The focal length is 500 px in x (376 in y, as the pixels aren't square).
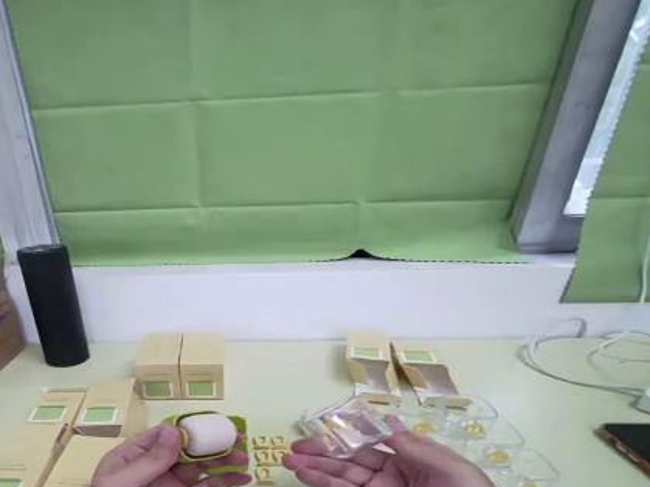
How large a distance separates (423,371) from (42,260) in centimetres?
50.8

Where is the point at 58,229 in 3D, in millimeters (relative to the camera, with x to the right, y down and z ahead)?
(-412, -40, 725)

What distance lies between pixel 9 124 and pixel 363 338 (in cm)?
61.8

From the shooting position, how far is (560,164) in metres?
0.826

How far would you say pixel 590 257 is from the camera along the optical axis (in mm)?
801

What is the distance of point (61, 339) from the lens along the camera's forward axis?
0.601 meters

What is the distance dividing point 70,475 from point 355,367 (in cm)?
38.4

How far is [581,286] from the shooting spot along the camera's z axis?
0.812m

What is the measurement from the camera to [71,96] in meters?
0.669

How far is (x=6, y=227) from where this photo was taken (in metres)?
0.676

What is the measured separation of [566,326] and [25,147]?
850 mm

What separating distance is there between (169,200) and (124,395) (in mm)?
413

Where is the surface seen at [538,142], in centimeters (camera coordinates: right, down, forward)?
(26.5, -16.8, 81.9)

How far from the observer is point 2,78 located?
623 millimetres

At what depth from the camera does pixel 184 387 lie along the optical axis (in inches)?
21.34

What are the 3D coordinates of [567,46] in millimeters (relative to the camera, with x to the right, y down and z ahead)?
(268, -302, 779)

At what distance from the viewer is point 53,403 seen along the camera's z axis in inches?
17.34

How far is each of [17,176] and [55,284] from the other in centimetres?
23.1
